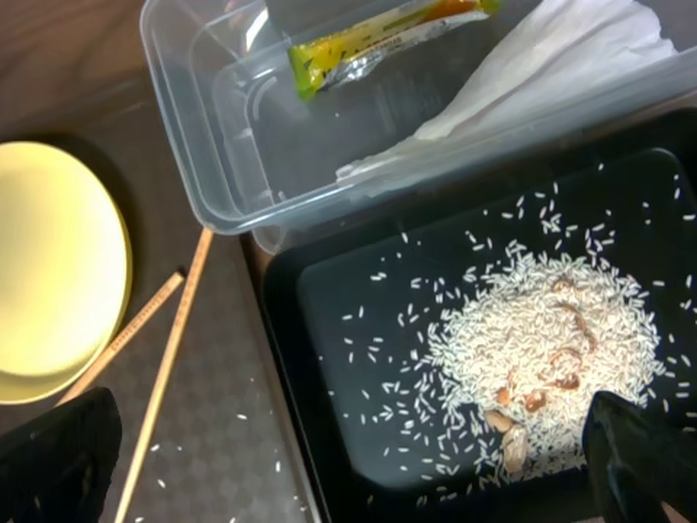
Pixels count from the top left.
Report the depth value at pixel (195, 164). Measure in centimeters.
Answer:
22.5 centimeters
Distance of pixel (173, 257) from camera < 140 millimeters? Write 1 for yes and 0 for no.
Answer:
0
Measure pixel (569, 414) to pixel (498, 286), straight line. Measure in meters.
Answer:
0.085 meters
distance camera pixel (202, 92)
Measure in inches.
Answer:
10.5 inches
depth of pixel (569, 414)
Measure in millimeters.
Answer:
279 millimeters
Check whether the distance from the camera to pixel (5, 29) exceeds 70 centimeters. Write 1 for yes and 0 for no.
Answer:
0
